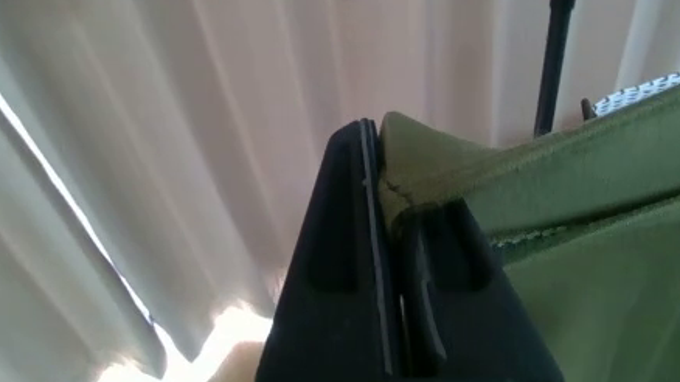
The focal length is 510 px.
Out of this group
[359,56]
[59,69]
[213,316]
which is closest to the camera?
[59,69]

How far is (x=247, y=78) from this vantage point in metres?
0.743

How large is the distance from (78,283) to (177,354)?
0.302 meters

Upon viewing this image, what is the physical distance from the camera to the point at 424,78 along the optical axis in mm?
881

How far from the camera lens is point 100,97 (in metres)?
0.669

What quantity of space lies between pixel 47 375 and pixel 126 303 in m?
0.206

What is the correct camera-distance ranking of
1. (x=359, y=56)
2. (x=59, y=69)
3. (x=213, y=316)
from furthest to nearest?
(x=213, y=316) > (x=359, y=56) > (x=59, y=69)

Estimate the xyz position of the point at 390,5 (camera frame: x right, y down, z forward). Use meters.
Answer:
(0.078, -0.289, 0.764)

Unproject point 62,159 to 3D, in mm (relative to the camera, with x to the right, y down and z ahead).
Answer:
(-392, -45, 701)

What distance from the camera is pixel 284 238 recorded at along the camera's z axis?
98.8cm

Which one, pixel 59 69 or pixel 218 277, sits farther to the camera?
pixel 218 277

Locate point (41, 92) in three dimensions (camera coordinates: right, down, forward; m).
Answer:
(-0.385, -0.127, 0.632)

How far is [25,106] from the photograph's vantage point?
0.634 meters

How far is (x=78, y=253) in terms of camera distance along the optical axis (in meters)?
0.813

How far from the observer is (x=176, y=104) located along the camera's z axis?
0.722 metres

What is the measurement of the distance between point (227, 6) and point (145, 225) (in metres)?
0.388

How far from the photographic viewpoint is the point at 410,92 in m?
0.888

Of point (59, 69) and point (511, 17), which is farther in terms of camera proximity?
point (511, 17)

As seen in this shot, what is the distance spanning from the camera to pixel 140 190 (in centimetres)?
78.6

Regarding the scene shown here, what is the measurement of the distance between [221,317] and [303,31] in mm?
618

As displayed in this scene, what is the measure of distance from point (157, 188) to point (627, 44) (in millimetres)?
963

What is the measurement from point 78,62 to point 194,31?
15.2cm
